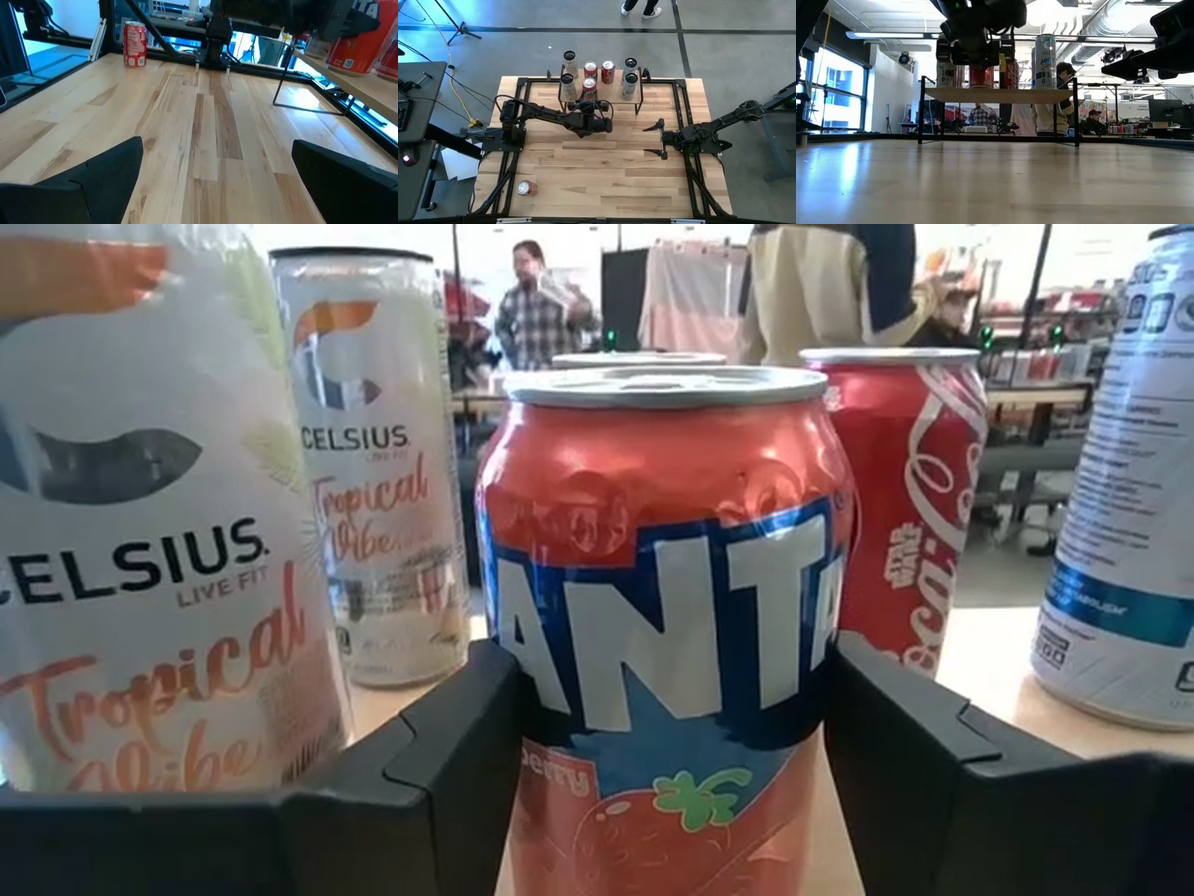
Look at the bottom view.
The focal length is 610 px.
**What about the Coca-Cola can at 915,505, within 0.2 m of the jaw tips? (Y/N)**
Y

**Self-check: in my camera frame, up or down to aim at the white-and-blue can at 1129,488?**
up

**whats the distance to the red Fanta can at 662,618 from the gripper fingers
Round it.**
0.03 m

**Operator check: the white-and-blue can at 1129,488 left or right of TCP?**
right

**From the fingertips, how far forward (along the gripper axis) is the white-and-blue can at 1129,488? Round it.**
0.09 m

